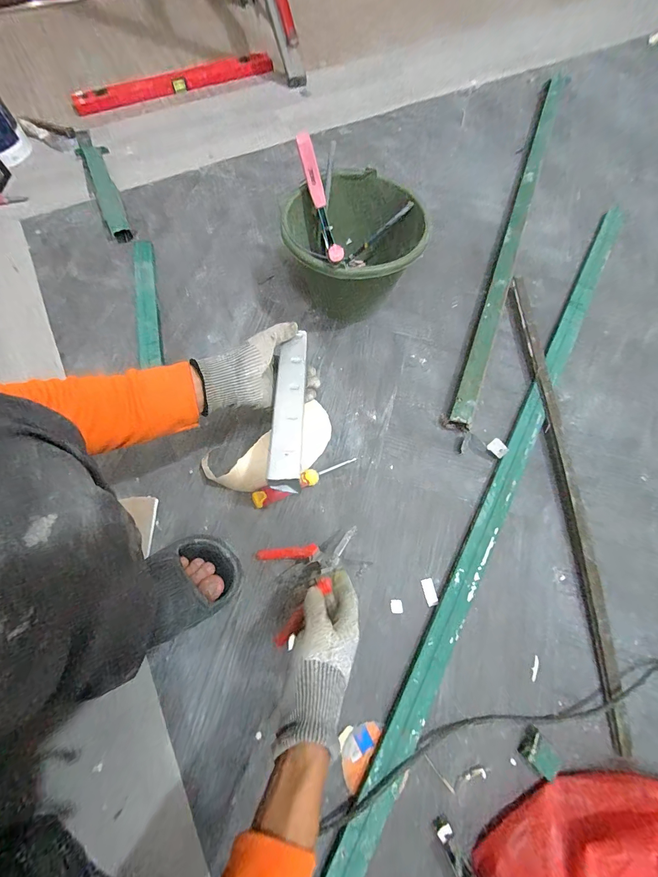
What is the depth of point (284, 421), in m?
0.445
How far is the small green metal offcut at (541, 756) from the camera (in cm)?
43.1
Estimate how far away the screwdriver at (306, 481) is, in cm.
56.1
